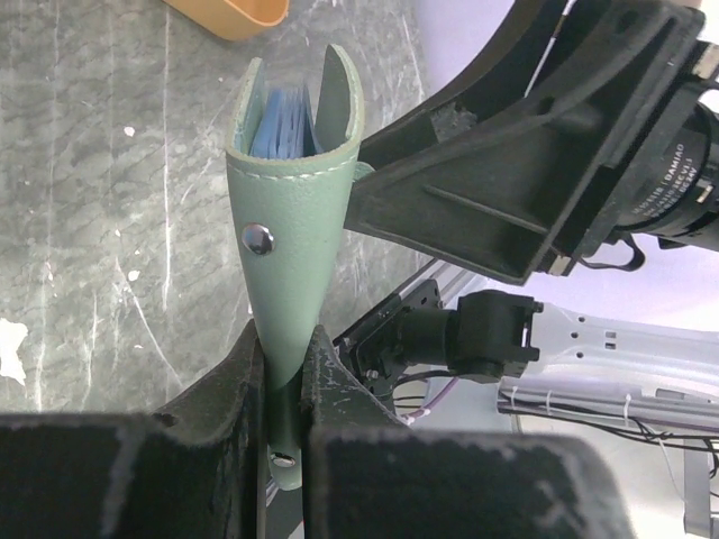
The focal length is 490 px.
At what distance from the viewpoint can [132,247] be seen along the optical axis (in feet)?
0.99

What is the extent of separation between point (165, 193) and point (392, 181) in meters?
0.21

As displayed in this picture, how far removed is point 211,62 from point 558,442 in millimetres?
394

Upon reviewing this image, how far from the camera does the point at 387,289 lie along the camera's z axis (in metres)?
0.56

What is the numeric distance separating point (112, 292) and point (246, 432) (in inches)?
10.44

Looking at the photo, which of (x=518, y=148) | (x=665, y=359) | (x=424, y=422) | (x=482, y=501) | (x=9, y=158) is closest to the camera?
(x=482, y=501)

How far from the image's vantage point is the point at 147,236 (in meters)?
0.31

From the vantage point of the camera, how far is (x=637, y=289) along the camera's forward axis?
2.317 feet

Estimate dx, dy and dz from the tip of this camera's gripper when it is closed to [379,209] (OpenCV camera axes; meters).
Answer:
(0.027, -0.041, 0.036)

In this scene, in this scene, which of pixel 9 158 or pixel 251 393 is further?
pixel 9 158

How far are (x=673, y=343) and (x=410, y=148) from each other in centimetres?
36.7

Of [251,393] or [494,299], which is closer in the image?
[251,393]

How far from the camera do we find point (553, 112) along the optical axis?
0.537 ft

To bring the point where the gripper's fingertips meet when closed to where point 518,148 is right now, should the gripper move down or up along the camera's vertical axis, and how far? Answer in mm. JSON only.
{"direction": "up", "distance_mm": 61}

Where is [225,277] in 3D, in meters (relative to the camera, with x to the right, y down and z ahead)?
(-0.104, 0.007, 0.367)

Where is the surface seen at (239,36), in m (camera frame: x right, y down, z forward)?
(-0.092, -0.179, 0.365)

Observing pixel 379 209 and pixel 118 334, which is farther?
pixel 118 334

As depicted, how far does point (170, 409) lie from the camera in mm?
77

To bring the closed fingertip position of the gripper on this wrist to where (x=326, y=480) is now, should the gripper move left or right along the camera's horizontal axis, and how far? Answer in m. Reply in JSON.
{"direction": "right", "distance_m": 0.018}

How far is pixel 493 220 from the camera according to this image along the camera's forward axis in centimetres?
19.3

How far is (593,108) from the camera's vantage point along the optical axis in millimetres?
169

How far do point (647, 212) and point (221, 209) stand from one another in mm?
276

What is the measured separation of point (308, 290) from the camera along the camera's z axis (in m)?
0.10

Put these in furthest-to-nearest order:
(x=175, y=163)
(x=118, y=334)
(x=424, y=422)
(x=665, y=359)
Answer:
(x=424, y=422), (x=665, y=359), (x=175, y=163), (x=118, y=334)

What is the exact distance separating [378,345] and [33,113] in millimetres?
373

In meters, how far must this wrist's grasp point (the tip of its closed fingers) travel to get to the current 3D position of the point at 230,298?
0.24

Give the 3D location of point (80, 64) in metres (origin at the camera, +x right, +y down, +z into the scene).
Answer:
(-0.171, -0.126, 0.280)
